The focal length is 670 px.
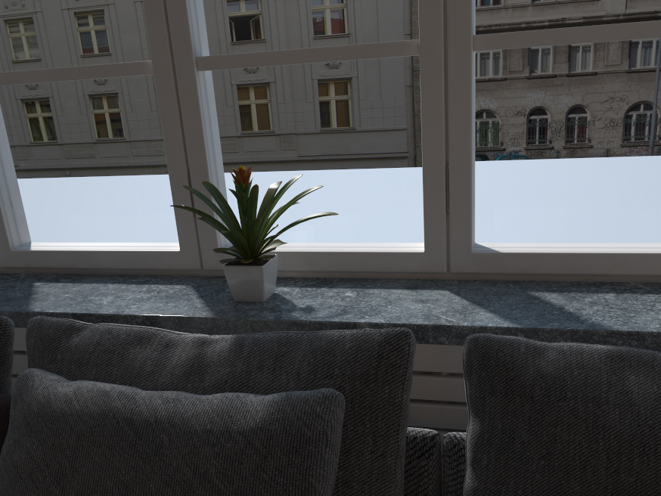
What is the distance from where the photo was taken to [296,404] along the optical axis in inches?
43.6

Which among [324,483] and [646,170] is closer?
[324,483]

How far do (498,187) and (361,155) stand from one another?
12.9 metres

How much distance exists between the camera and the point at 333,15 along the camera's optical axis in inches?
2194

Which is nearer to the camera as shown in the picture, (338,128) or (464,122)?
(464,122)

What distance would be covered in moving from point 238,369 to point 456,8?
0.93 m

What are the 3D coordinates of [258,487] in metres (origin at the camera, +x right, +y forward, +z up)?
(-0.12, 1.05, -0.39)

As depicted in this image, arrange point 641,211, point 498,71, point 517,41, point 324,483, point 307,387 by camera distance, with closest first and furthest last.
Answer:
point 324,483, point 307,387, point 517,41, point 641,211, point 498,71

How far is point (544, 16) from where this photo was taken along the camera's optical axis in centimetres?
5134

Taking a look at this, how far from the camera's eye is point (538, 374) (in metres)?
1.09

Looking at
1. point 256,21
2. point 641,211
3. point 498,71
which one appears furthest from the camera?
point 256,21

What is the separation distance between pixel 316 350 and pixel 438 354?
334mm

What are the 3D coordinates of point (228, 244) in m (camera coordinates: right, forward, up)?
(-5.43, 35.71, 0.16)

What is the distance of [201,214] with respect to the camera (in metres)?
1.54

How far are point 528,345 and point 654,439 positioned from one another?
0.24 meters

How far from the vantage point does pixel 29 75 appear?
189 cm

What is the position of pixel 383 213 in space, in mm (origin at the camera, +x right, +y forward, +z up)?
(3855, 49349, 2489)

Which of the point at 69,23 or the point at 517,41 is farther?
the point at 69,23

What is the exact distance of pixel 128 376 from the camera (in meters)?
1.29

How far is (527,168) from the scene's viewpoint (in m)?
51.6

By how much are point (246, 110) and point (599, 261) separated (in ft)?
194

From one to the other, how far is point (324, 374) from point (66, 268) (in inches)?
45.2

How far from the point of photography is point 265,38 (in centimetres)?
5736
